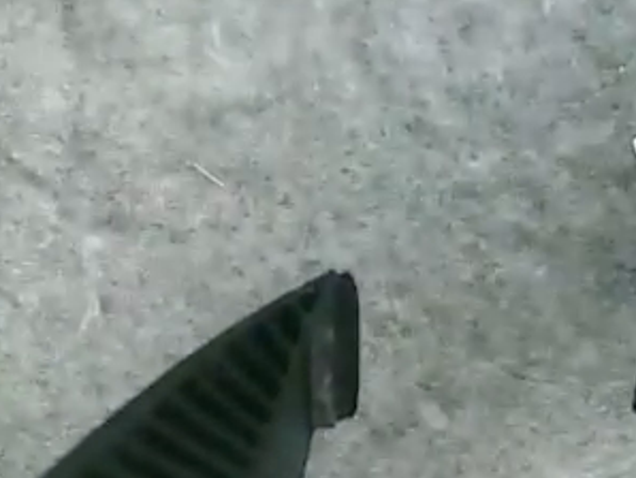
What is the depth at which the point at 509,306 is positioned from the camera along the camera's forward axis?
0.216 metres

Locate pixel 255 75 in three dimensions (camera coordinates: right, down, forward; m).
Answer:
(-0.013, -0.033, 0.194)

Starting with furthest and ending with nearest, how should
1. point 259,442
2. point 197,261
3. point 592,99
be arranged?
point 197,261 → point 592,99 → point 259,442

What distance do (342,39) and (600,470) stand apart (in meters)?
0.127

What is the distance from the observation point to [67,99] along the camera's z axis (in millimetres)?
204

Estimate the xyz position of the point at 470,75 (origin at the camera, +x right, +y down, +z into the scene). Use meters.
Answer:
(0.030, -0.032, 0.187)

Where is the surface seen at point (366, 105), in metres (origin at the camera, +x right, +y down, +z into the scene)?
(0.010, -0.027, 0.194)

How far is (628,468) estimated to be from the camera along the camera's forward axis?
23.8 centimetres

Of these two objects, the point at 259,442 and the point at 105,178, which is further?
the point at 105,178

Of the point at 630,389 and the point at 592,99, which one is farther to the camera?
the point at 630,389

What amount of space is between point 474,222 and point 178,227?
0.214ft

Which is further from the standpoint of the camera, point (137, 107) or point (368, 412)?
point (368, 412)

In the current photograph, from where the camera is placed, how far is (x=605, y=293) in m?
0.211

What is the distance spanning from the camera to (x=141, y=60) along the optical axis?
0.196 m

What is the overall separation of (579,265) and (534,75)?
0.152ft

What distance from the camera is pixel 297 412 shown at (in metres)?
0.118

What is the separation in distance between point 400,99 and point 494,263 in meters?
0.044

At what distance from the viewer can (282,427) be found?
0.110 m

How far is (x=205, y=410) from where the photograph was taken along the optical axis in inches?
4.23

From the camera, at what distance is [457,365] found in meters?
0.228

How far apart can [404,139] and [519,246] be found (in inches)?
1.40

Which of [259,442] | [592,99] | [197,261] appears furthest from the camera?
[197,261]
